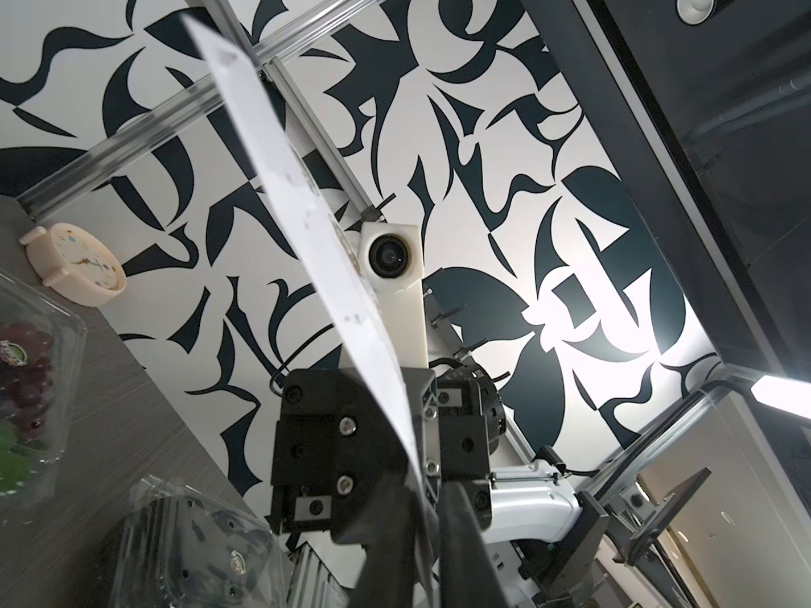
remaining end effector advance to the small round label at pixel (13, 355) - 21.3 centimeters
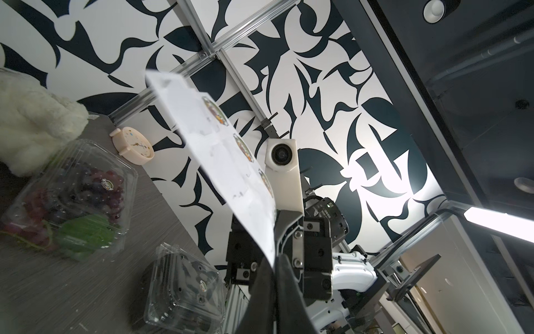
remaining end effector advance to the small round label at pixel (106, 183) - 24.4 centimeters
